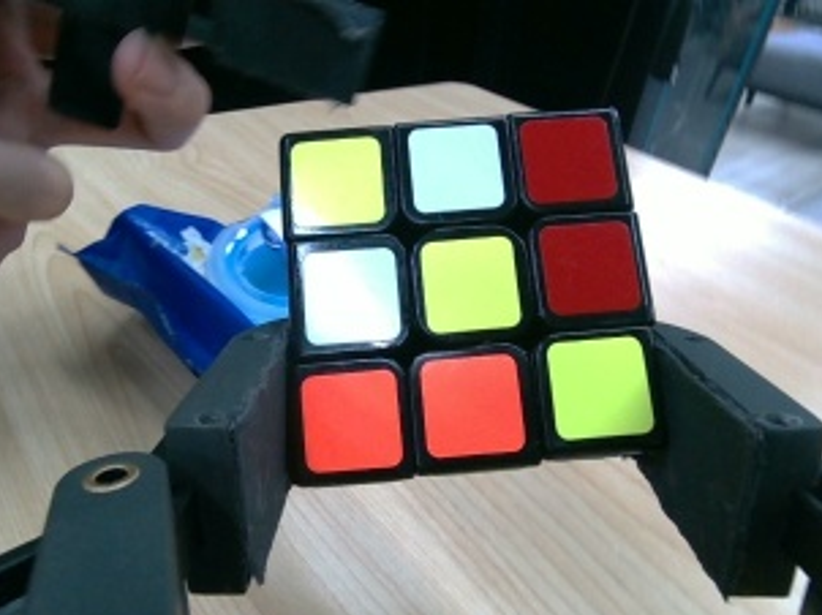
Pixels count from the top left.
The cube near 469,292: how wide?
2.3 in
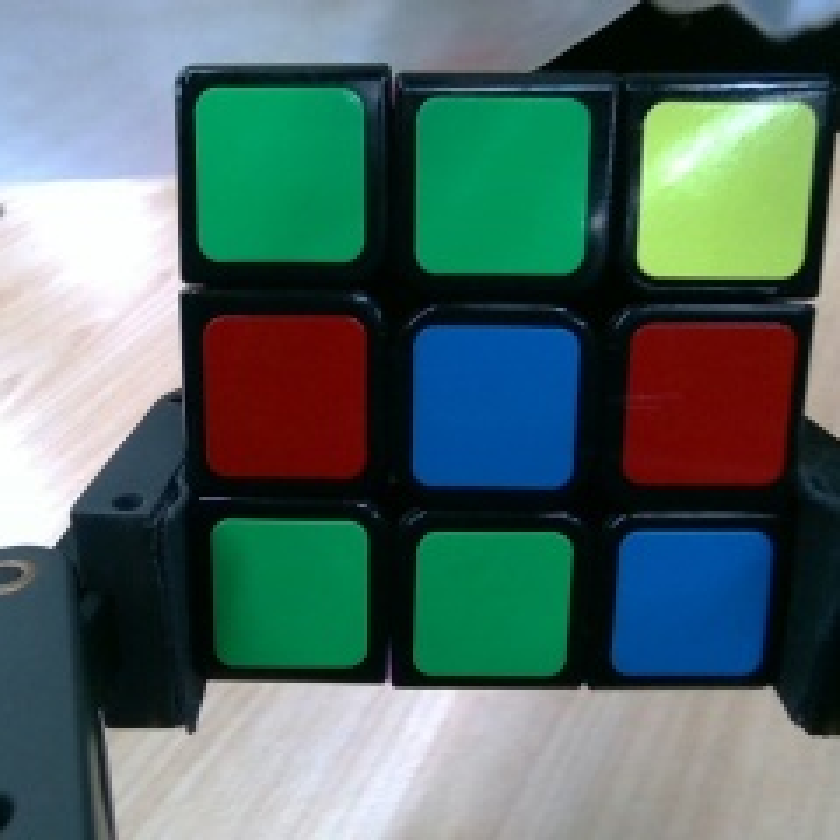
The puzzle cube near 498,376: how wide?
2.4 in
